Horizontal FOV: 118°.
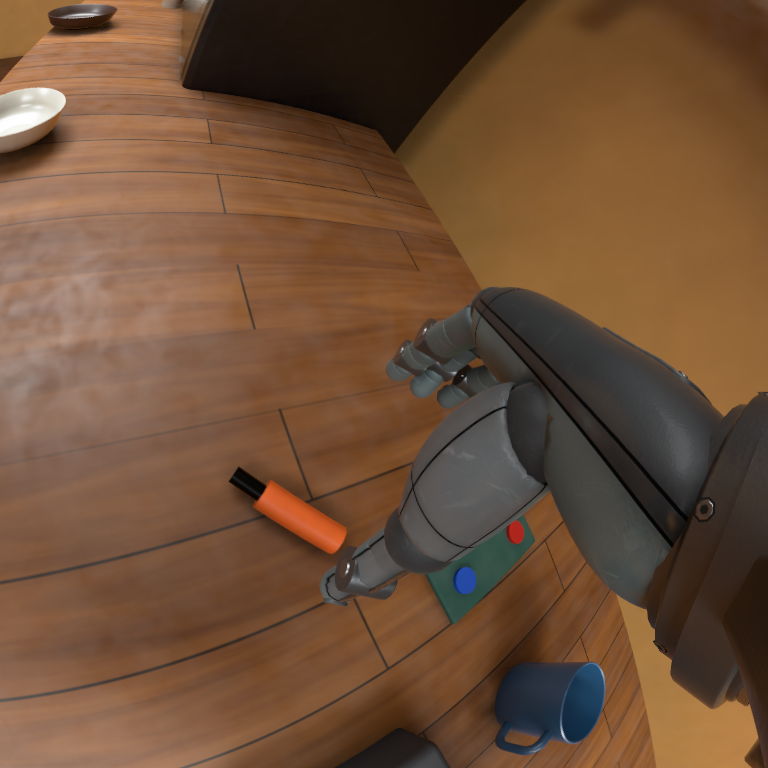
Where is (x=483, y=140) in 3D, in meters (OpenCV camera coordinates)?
(0.257, -0.630, 0.798)

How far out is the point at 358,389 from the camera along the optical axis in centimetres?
40.5

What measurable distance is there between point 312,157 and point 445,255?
0.999 feet

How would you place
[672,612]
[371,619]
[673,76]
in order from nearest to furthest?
1. [672,612]
2. [371,619]
3. [673,76]

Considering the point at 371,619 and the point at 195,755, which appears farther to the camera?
the point at 371,619

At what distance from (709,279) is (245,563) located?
82.1 cm

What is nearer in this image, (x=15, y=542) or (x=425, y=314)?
(x=15, y=542)

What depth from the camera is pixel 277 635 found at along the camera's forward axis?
24.6cm

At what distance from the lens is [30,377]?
0.216 meters

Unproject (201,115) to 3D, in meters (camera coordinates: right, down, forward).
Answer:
(-0.318, -0.468, 0.476)

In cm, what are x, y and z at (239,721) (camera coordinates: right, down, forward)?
(-11.3, 26.5, 19.1)

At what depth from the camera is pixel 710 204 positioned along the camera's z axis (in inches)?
17.54

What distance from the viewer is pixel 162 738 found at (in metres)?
0.152

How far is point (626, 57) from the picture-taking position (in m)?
0.458

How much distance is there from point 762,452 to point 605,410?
0.109 ft

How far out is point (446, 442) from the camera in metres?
0.094

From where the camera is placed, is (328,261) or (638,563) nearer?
(638,563)

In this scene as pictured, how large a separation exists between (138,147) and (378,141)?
0.566 metres

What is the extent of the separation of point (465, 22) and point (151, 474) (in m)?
0.988

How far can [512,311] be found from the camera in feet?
0.360

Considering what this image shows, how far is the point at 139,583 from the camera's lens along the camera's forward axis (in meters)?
0.209

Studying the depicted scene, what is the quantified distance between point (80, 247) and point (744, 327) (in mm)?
988

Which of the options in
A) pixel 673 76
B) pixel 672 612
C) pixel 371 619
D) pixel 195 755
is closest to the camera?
pixel 672 612
